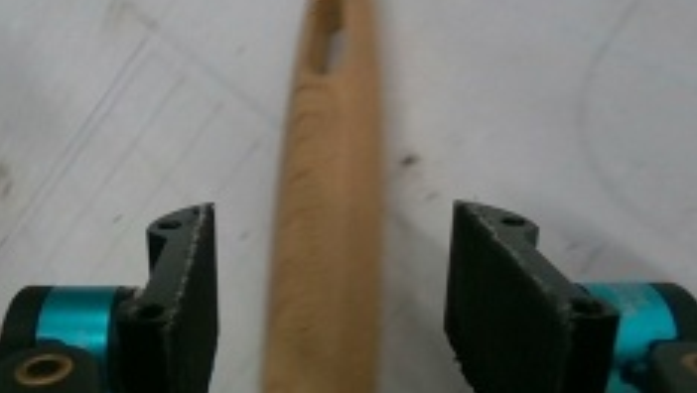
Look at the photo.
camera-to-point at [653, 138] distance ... 0.12 m
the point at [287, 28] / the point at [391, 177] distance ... 0.06 m
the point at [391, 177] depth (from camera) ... 0.14 m
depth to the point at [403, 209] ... 0.14 m
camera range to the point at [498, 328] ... 0.08 m
